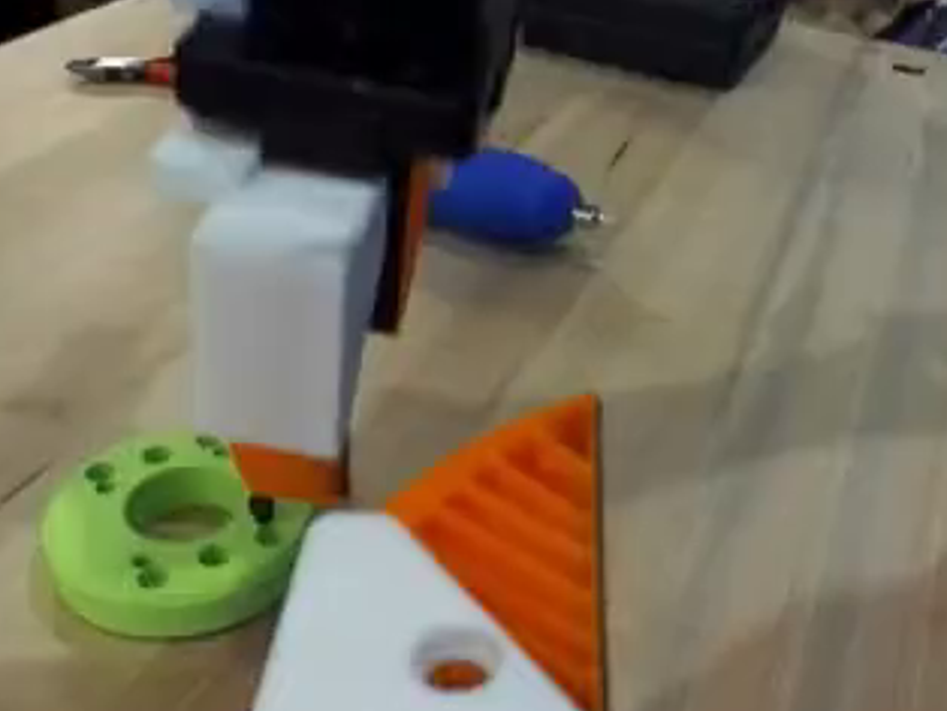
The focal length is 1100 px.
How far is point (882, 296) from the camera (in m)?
0.57
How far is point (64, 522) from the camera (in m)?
0.36
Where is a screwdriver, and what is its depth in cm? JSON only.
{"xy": [514, 197], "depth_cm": 55.0}
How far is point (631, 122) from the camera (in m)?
0.73
